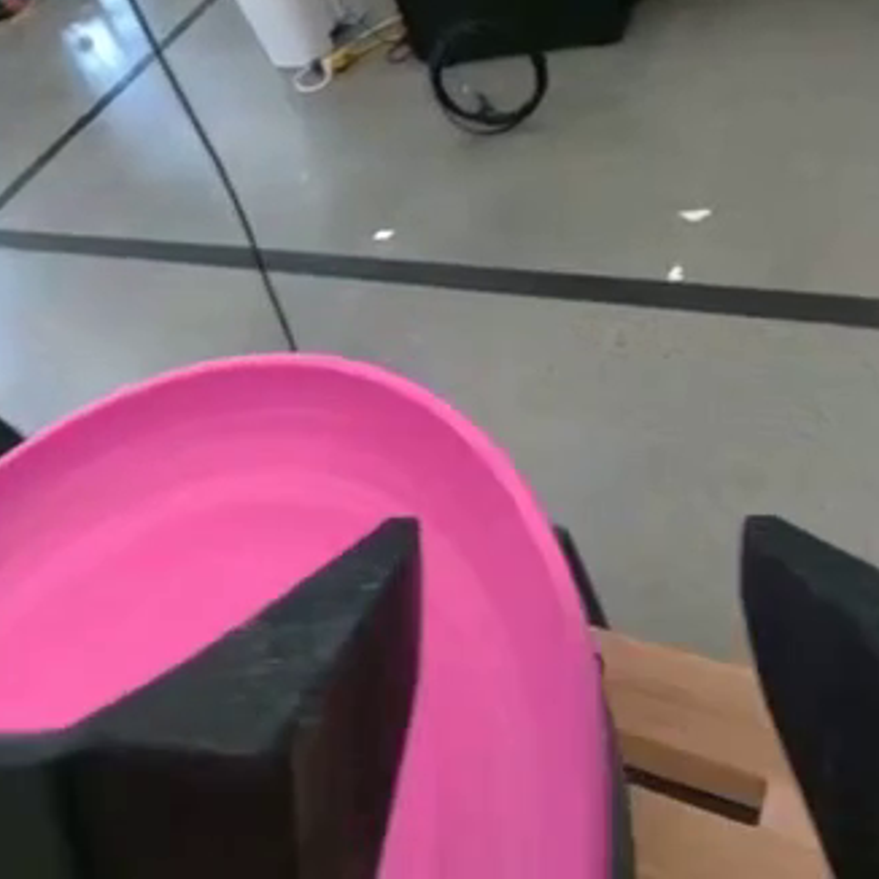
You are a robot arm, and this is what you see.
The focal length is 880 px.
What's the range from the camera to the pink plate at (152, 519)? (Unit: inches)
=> 7.9
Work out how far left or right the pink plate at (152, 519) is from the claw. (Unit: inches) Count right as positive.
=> -3.6
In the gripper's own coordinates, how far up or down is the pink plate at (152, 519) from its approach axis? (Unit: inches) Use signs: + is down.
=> 1.6
